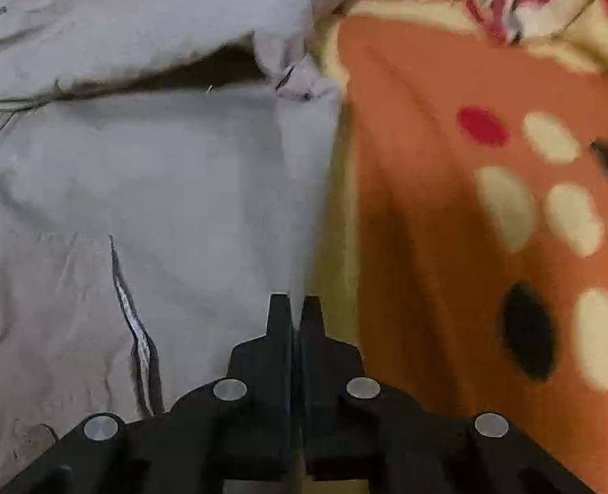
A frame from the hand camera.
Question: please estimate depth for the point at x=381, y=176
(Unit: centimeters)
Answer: 17.1

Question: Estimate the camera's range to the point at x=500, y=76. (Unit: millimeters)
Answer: 221

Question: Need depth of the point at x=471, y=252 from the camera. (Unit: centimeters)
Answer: 14.8

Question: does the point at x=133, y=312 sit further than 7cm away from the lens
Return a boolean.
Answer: True

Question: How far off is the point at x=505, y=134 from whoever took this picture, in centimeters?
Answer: 18.6

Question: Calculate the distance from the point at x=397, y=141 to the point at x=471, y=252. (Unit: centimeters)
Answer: 6.3

